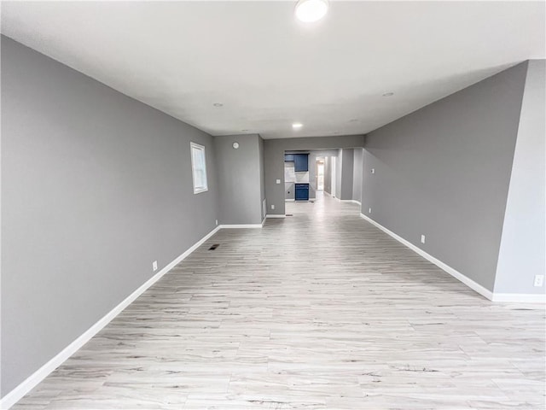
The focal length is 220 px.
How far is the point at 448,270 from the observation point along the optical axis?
2988 millimetres

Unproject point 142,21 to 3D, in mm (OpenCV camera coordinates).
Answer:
(-778, -1094, 1286)

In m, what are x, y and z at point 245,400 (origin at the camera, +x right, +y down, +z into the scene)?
(-0.18, 1.28, 1.41)

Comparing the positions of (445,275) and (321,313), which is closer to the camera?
(321,313)

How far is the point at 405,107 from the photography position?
11.0ft

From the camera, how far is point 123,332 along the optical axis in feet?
6.61

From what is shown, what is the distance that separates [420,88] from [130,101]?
134 inches

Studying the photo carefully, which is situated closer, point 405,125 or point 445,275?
point 445,275

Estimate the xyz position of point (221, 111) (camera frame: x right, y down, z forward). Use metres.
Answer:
(-0.77, -1.40, 3.22)

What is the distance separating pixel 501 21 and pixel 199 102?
2785 mm

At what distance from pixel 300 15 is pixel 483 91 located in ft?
8.03

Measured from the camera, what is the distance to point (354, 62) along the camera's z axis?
72.8 inches

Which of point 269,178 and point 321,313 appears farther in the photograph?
point 269,178

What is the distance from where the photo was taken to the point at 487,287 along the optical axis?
2.41 m

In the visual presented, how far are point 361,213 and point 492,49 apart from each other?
527cm

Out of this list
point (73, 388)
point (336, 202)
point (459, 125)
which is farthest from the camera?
point (336, 202)

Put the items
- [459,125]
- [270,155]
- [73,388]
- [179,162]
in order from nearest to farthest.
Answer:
1. [73,388]
2. [459,125]
3. [179,162]
4. [270,155]

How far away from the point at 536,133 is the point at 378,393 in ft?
8.85

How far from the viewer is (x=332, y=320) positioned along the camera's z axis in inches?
84.2

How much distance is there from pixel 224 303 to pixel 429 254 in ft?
10.5

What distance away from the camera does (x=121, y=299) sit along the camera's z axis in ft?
7.68

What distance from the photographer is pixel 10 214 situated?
1385mm

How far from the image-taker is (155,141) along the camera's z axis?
2990 mm
